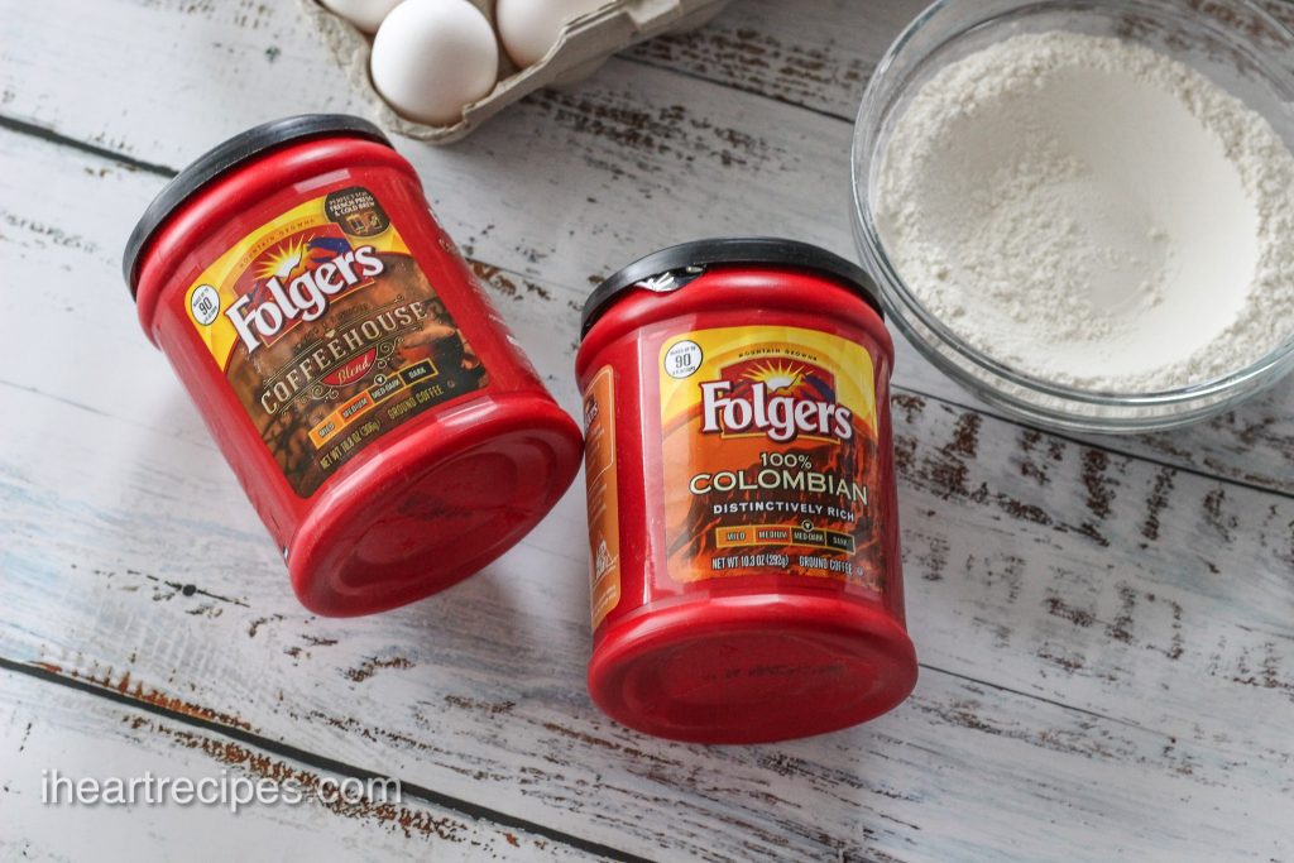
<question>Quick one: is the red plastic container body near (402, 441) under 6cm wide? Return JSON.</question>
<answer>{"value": false}</answer>
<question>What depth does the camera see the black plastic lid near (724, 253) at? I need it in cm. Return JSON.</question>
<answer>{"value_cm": 57.7}</answer>
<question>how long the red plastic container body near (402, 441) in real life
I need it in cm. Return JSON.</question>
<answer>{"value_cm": 14.9}</answer>
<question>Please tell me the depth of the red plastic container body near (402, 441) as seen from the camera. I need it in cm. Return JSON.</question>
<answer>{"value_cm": 56.0}</answer>
